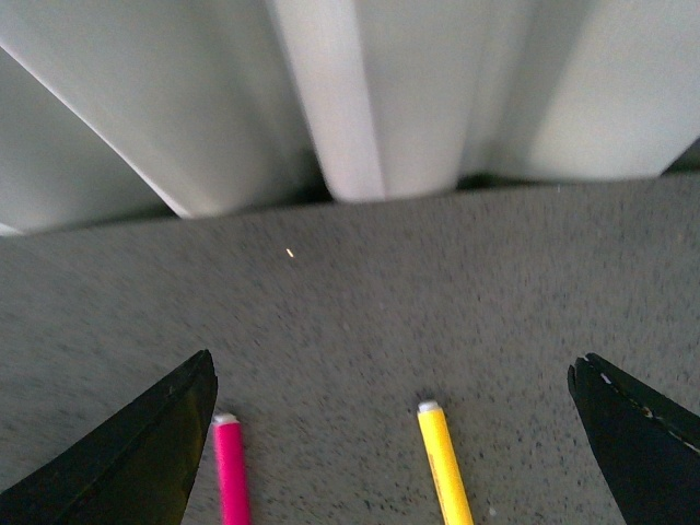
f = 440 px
- On which side, left or right, of the fingers is the yellow marker?
- Looks like right.
- On which side, left or right, of the fingers is the pink pen?
- Looks like left.
- Along the viewing direction, how far away is the pink pen?
- 26.7cm.
- To aim the TCP right at the pink pen, is that up or down in the image?
- That's a move down.
- Find how much the yellow marker is above or below the end effector axis, per the wrist camera.
- Offset is 15.4cm down.
